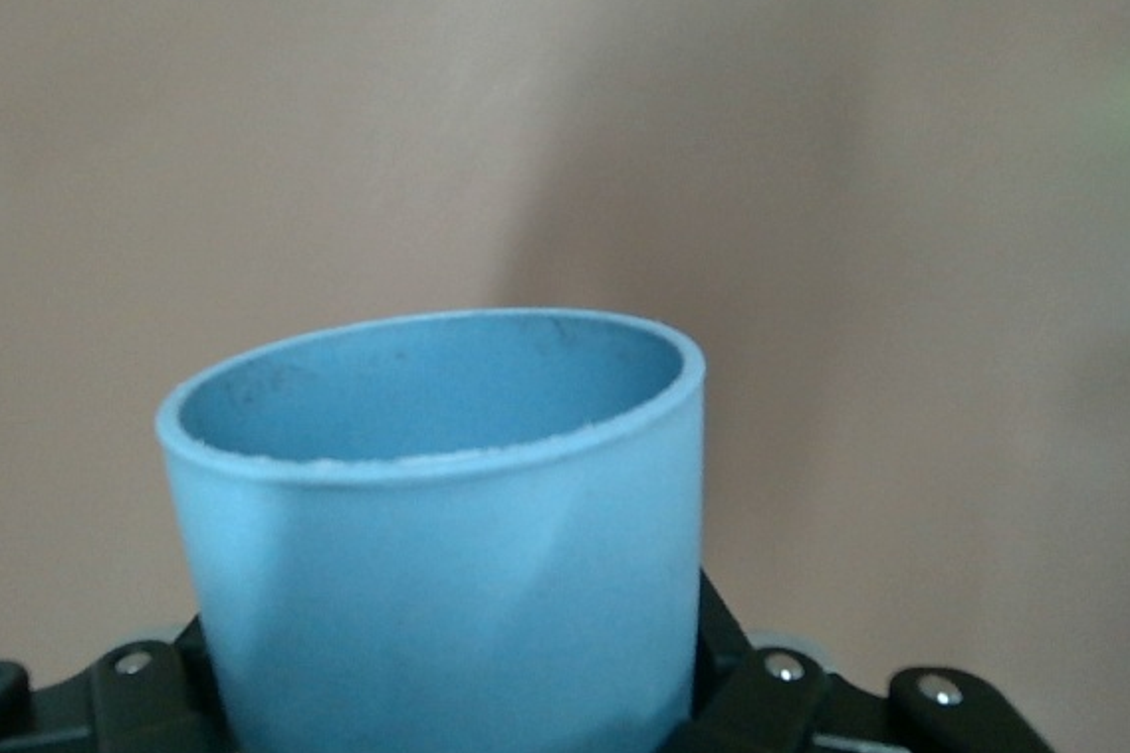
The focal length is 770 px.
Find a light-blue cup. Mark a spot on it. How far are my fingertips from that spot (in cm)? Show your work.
Where the fingertips would meet: at (477, 602), depth: about 16.4 cm
Light-blue cup: at (437, 510), depth: about 7.5 cm
Forward = object depth - fingertip depth = 7.5 - 16.4 = -8.9 cm
Right of the fingertips: about 0.2 cm
Down from the fingertips: about -4.3 cm
Total distance = sqrt(forward^2 + right^2 + down^2) = sqrt((-8.9)^2 + 0.2^2 + (-4.3)^2) = 9.9 cm
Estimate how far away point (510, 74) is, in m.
0.56
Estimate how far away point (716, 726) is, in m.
0.09
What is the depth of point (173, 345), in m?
0.52
